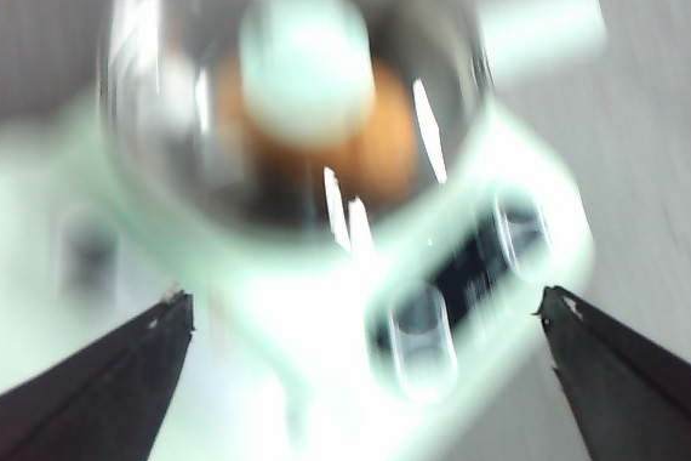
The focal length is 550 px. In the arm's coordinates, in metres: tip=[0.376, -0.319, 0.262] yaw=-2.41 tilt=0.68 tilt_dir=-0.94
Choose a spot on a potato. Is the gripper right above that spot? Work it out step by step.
Potato: pixel (378, 142)
Where the gripper would land: (345, 335)
Error right in the picture ≈ 0.010 m
Error up in the picture ≈ 0.076 m
Picture right, in the arm's axes = (cos(yaw), sin(yaw)) = (cos(-2.41), sin(-2.41)) = (-0.744, -0.668)
Picture up, in the arm's axes = (-sin(yaw), cos(yaw)) = (0.668, -0.744)
Move = error right · picture right + error up · picture up = 0.010 · (-0.744, -0.668) + 0.076 · (0.668, -0.744) = (0.043, -0.063) m
New position = tip + move = (0.376, -0.319) + (0.043, -0.063) = (0.419, -0.382) m
Length of the move = √(0.043² + (-0.063)²) = 0.076 m
Lined up (within 0.02 m)? 0.076 ≥ 0.02, so no
